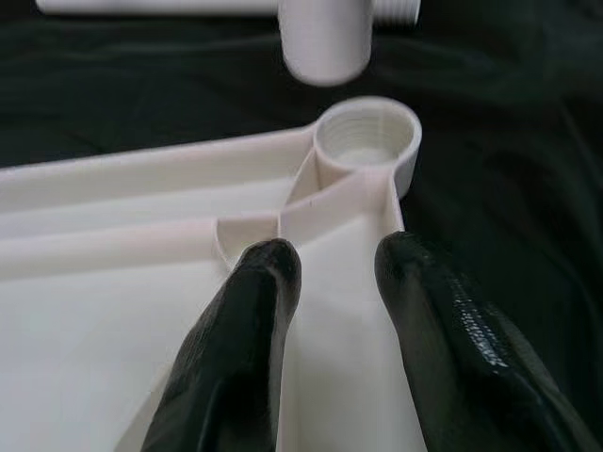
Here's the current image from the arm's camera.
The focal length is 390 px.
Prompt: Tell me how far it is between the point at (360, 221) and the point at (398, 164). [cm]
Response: Just about 3.3 cm.

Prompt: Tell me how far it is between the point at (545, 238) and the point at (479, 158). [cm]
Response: Just about 5.2 cm.

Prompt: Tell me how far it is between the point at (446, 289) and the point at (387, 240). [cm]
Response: Just about 2.8 cm.

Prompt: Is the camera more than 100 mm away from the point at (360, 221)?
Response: Yes

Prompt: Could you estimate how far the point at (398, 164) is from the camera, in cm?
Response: Depth: 18.2 cm.

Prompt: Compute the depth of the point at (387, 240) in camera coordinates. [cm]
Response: The point at (387, 240) sits about 9.4 cm away.

